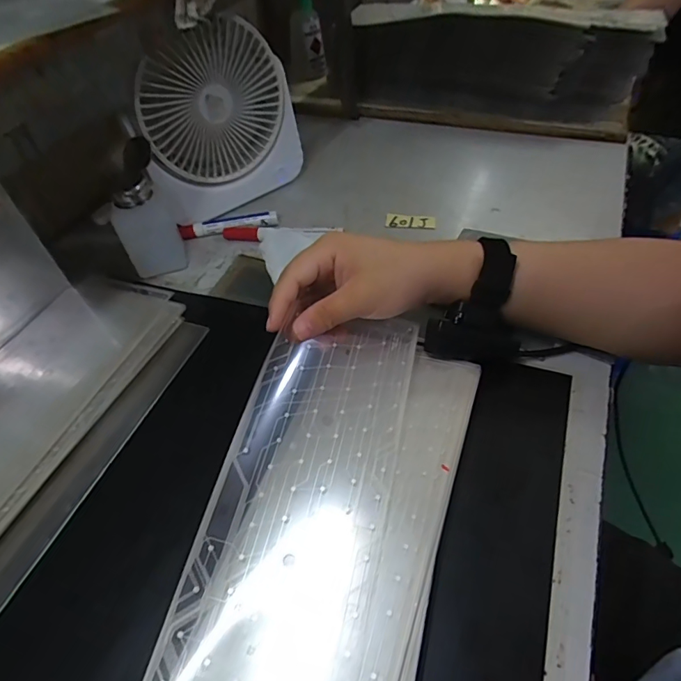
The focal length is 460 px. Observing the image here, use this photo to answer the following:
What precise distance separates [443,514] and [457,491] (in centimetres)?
2.3

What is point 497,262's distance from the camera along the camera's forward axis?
34.8cm

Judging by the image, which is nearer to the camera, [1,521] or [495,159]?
[1,521]

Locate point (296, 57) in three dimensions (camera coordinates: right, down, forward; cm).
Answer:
(-7.8, -50.6, 81.9)

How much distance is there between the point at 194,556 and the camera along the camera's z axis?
10.76 inches

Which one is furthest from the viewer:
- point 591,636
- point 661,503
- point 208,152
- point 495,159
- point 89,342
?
point 661,503

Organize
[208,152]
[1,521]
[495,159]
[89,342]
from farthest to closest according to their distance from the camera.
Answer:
[495,159] > [208,152] > [89,342] > [1,521]

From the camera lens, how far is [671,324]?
0.345 meters

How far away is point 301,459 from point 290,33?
2.553ft

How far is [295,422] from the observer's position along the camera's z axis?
324 millimetres

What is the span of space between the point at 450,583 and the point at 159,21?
1.408 feet

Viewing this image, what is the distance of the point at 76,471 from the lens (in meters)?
0.352

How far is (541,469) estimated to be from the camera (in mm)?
324

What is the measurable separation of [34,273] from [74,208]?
0.216 m

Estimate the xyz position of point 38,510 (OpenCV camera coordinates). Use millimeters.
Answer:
(-221, 124, 336)

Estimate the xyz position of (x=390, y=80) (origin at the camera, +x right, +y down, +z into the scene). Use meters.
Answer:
(0.081, -0.420, 0.739)

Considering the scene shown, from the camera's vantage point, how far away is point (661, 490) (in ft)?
3.872

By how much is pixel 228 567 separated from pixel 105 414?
180 mm

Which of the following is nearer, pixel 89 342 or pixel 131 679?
pixel 131 679

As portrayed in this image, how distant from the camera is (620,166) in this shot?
1.932ft

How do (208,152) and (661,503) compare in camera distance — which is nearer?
(208,152)

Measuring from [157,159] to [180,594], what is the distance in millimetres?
420

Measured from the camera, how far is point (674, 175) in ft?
3.514
